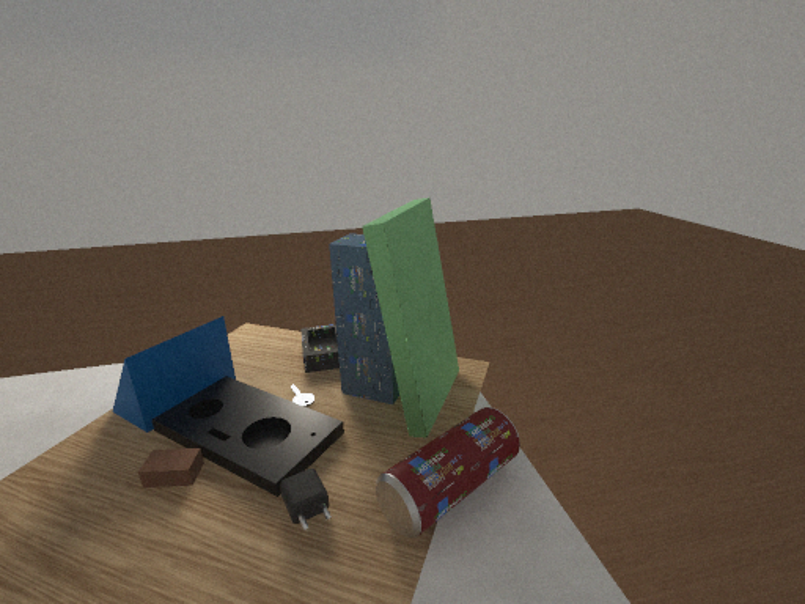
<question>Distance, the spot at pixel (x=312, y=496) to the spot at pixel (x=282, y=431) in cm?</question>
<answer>11.9 cm</answer>
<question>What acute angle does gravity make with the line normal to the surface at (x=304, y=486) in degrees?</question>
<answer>0°</answer>
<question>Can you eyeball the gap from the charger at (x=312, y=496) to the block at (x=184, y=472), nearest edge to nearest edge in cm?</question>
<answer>8.9 cm</answer>
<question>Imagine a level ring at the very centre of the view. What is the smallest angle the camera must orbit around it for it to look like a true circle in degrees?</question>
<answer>67°</answer>
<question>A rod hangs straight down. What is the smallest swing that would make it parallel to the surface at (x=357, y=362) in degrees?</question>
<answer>0°</answer>
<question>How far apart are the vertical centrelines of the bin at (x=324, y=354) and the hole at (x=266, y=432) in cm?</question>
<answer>18.3 cm</answer>
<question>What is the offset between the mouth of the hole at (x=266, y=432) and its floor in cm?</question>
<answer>1.3 cm</answer>
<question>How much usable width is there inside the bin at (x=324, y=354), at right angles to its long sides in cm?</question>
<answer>3.9 cm</answer>
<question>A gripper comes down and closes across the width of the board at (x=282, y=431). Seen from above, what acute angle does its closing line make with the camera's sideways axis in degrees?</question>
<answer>60°</answer>
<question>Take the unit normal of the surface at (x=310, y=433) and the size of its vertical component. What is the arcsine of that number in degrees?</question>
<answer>90°</answer>
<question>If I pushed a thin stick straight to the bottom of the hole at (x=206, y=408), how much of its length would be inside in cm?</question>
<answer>1.3 cm</answer>
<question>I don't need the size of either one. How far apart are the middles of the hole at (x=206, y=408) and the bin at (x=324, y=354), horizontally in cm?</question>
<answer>17.6 cm</answer>
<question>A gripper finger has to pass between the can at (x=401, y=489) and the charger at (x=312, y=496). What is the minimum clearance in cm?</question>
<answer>3.8 cm</answer>
